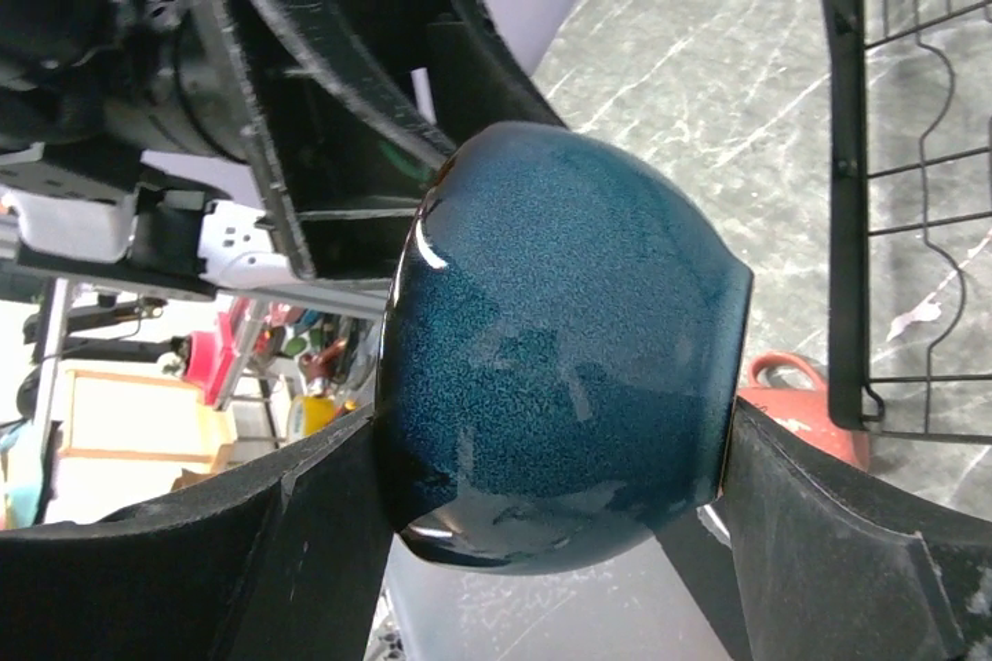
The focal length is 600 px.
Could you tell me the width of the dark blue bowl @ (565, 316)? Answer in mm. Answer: Approximately 72 millimeters.
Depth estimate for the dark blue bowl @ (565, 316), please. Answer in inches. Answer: Approximately 4.5 inches.
